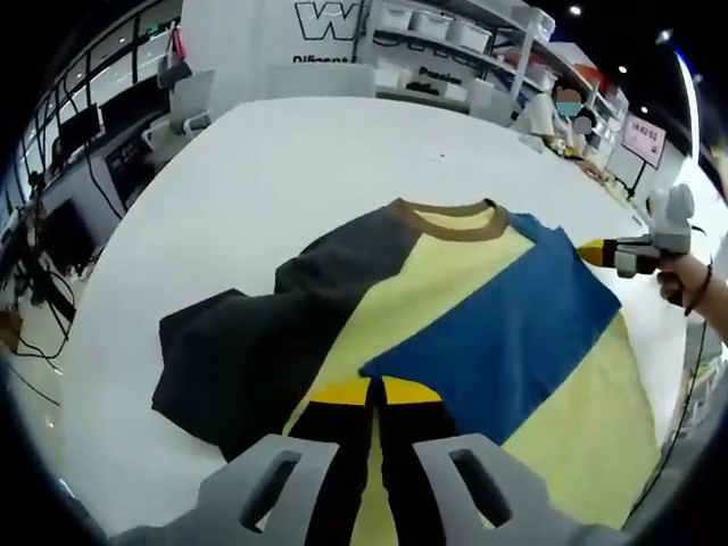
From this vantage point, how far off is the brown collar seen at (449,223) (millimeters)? Approximately 225 millimeters.
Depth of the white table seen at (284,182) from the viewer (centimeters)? Approximately 24.9 centimeters.
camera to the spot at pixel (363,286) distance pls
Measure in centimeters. Approximately 14.8 centimeters.
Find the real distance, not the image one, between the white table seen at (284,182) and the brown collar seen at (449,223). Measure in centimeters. Approximately 18.4 centimeters.
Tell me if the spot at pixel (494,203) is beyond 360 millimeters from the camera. No.
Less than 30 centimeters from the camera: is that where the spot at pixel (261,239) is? Yes.
